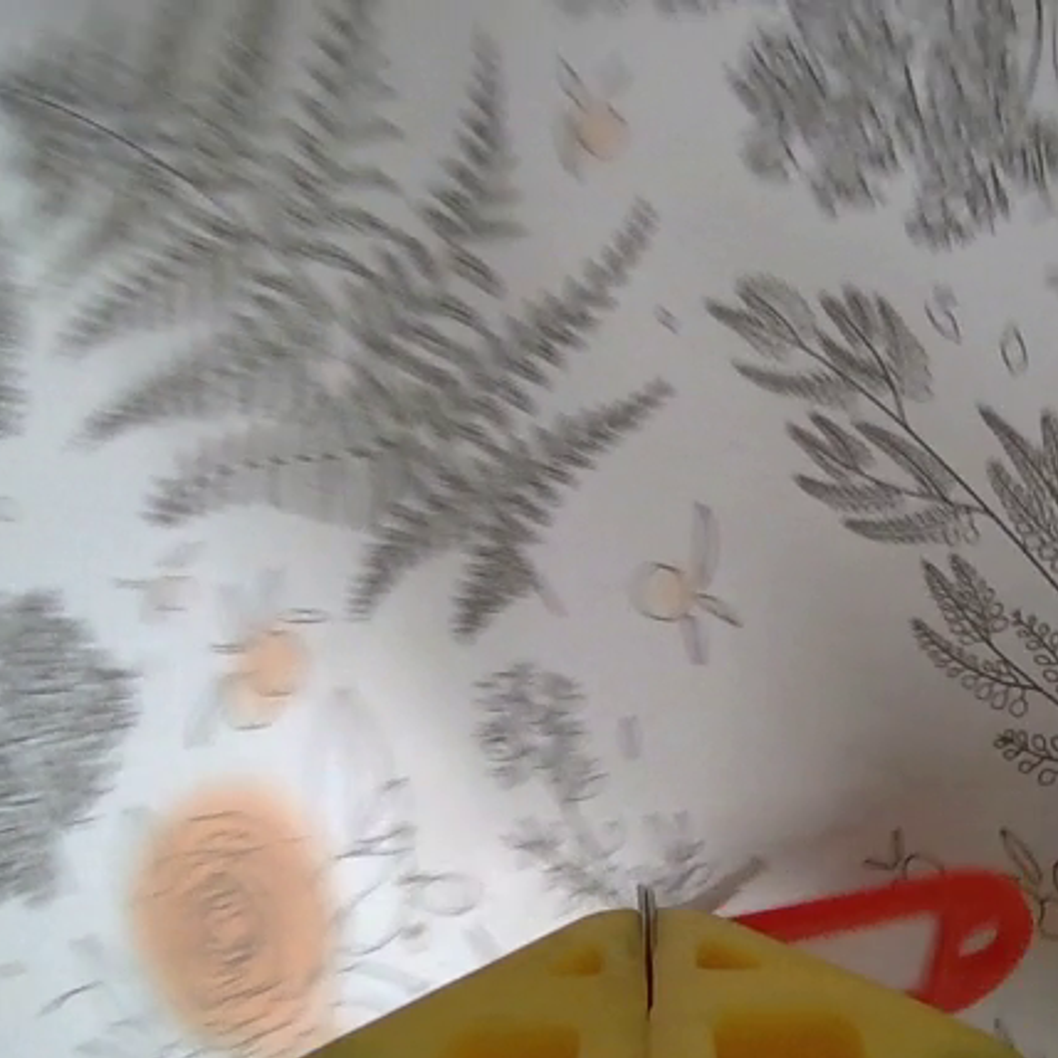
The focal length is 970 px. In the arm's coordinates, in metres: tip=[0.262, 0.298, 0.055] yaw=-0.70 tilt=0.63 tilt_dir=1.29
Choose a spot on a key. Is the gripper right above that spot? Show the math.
Key: at (915, 933)
Where the gripper would land: (731, 886)
Offset right in the picture ≈ 0.024 m
Offset up in the picture ≈ -0.005 m
Picture right, in the arm's axes = (cos(yaw), sin(yaw)) = (cos(-0.70), sin(-0.70)) = (0.765, -0.644)
Picture up, in the arm's axes = (-sin(yaw), cos(yaw)) = (0.644, 0.765)
Move = offset right × picture right + offset up × picture up = 0.024 × (0.765, -0.644) + (-0.005) × (0.644, 0.765) = (0.015, -0.019) m
Goal = tip + move = (0.262, 0.298) + (0.015, -0.019) = (0.277, 0.279) m
Distance to move = √(0.015² + (-0.019)²) = 0.024 m
Lined up (within 0.02 m)? 0.024 ≥ 0.02, so no
